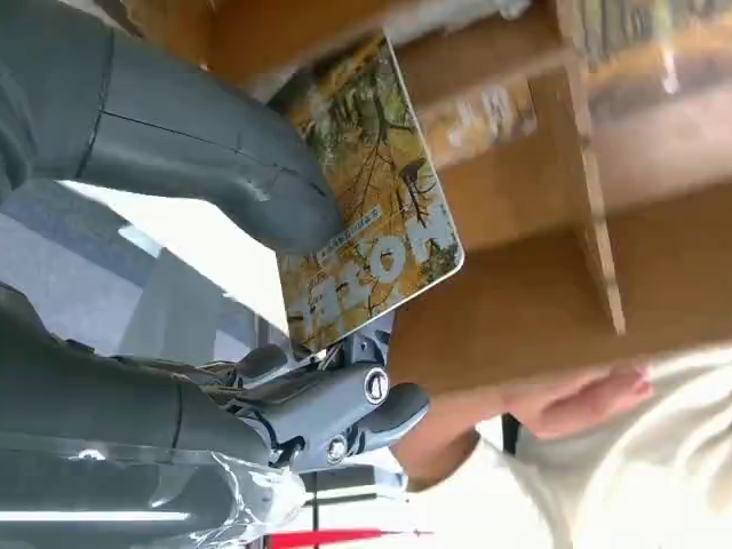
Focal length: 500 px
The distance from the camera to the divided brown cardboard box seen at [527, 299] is 215 mm.
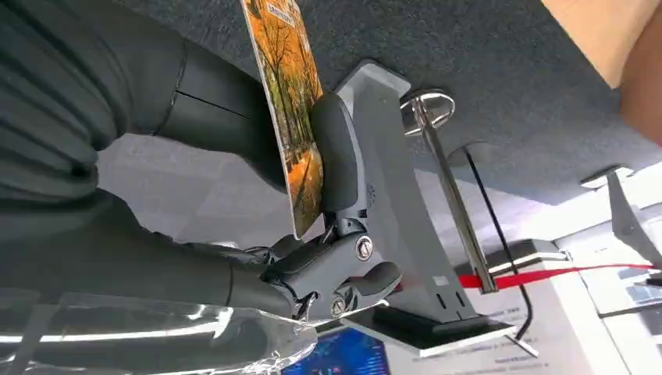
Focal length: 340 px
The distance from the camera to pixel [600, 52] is 401 mm.
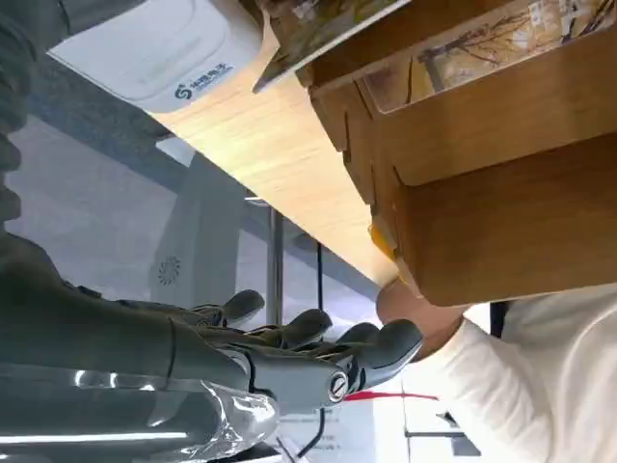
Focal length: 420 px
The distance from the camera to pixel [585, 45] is 155 mm.
